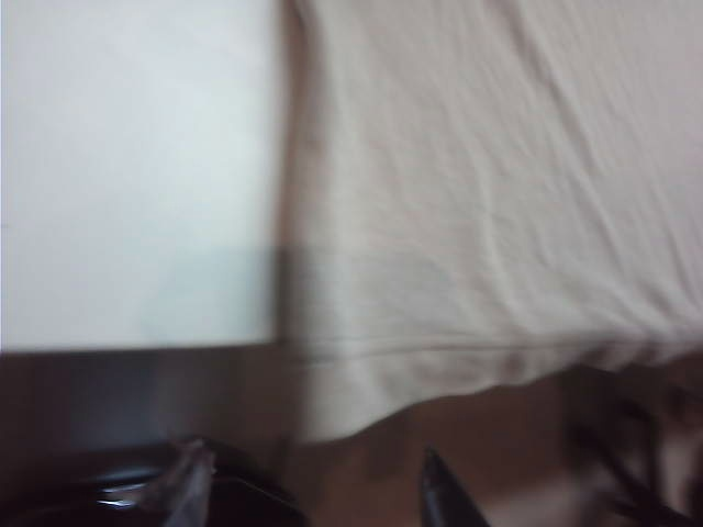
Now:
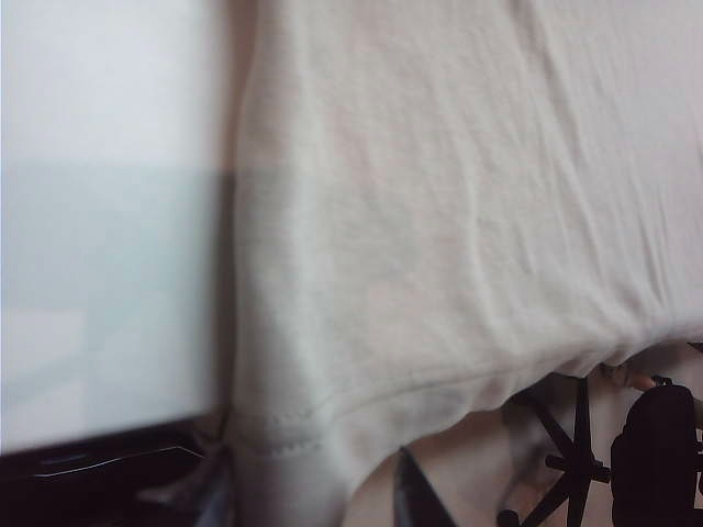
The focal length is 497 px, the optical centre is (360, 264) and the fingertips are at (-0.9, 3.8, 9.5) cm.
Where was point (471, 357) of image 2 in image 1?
[490, 329]
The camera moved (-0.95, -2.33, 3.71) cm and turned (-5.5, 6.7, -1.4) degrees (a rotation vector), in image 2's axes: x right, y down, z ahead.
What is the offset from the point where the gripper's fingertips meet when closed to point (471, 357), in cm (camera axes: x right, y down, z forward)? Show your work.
Same point in image 1: (490, 329)
Lens distortion: small
With the camera's turn undone = (490, 329) rotated by (5.5, -6.7, 1.4) degrees = (428, 282)
Disparity in y = 282 - 357 = -75 px
Pixels from centre = 282 - 264 = 18 px
Depth = (focal length * move down - pixels from centre * move ahead) / disparity = (497 * (-2.33) - 18 * 3.71) / (-75) = (-1158.01 - 66.78) / (-75) = -1224.79 / (-75) = 16.3 cm
Right of the camera = (x - centre x) * depth / focal length = (471 - 360) * 16.3 / 497 = 3.6 cm
Down from the camera = (y - centre y) * depth / focal length = (357 - 264) * 16.3 / 497 = 3.1 cm
From the fingertips = (right, down, depth) - fingertips = (3.6, 3.1, 16.3) - (-0.9, 3.8, 9.5) = (4.5, -0.7, 6.8) cm
Between the fingers? no
